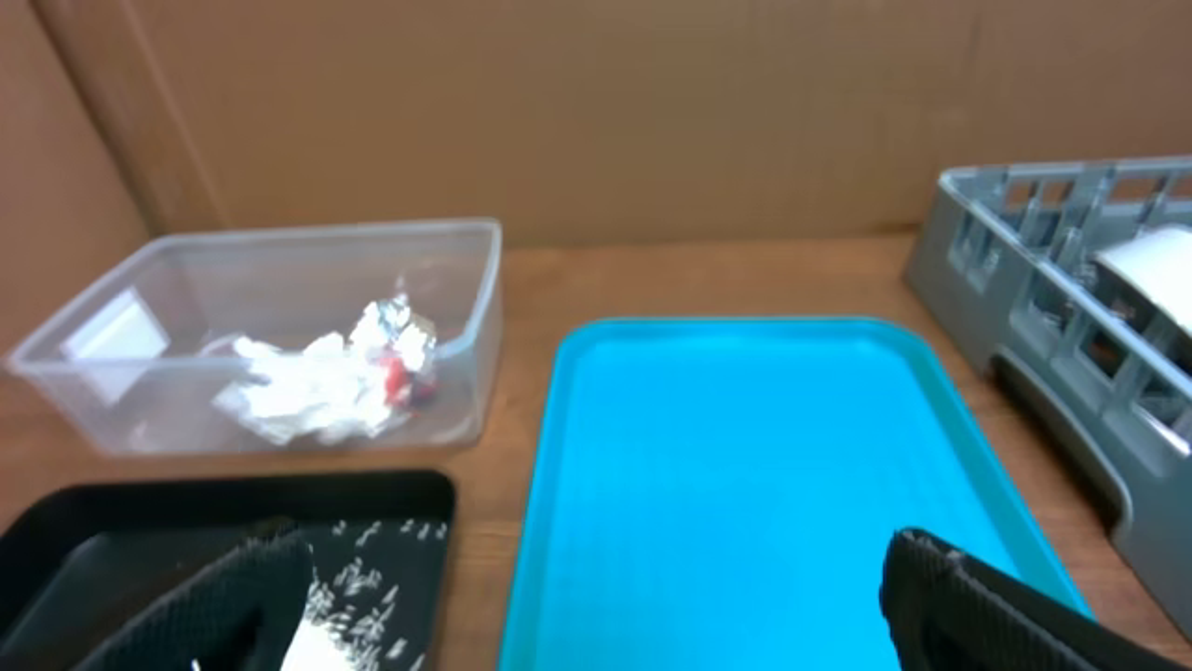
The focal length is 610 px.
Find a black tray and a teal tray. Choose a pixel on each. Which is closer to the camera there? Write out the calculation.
Black tray: pixel (101, 537), depth ≈ 39.5 cm
Teal tray: pixel (755, 440), depth ≈ 43.6 cm
Depths: 39.5 < 43.6
Closer to the camera: black tray
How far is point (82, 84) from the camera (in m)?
0.615
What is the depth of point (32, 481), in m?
0.443
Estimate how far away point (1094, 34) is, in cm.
56.1
